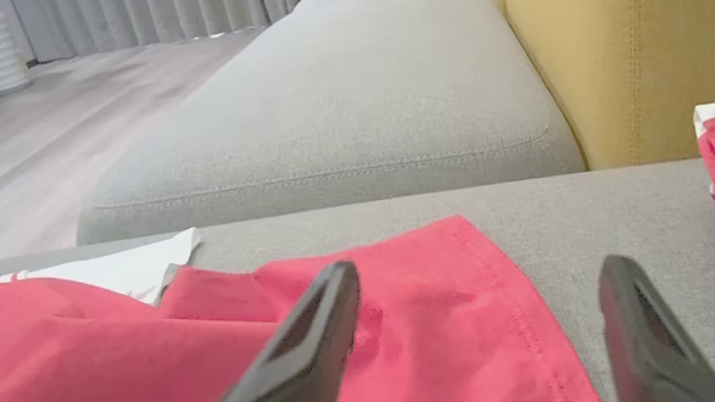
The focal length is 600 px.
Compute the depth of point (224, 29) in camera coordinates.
Looks like 391.6 cm.
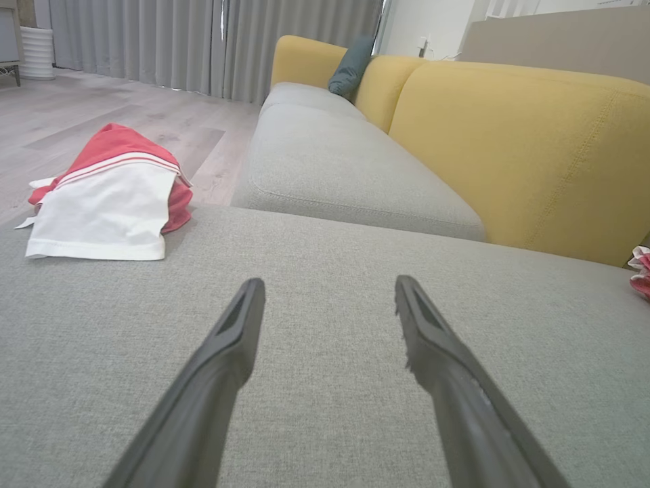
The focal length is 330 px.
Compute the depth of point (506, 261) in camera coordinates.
Looks like 46.9 cm.
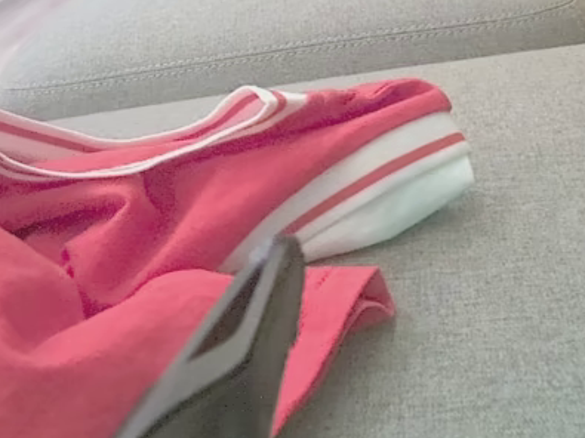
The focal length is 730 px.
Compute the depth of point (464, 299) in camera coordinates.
Looks like 21.7 cm.
